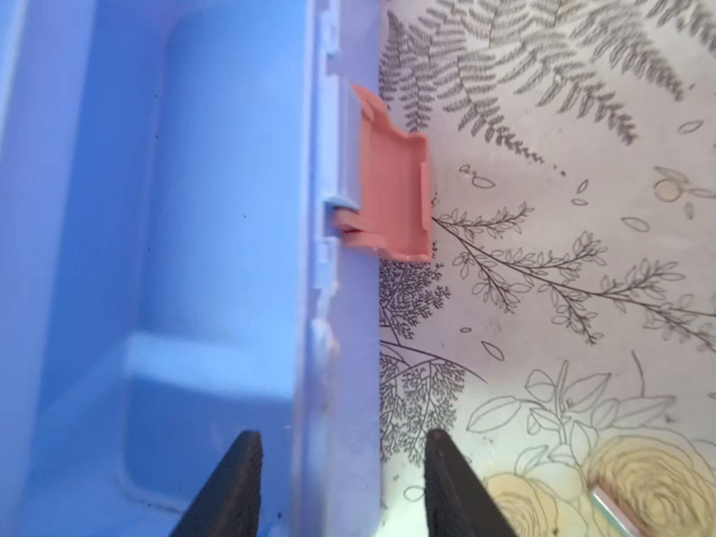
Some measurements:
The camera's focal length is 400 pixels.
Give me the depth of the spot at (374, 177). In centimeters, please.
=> About 12.6 cm.
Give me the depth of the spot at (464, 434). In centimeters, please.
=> About 15.5 cm.
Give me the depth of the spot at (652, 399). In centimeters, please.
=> About 13.6 cm.
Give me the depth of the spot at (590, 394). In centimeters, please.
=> About 14.2 cm.
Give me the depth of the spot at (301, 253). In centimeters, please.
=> About 10.3 cm.
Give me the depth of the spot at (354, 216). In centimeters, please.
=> About 11.3 cm.
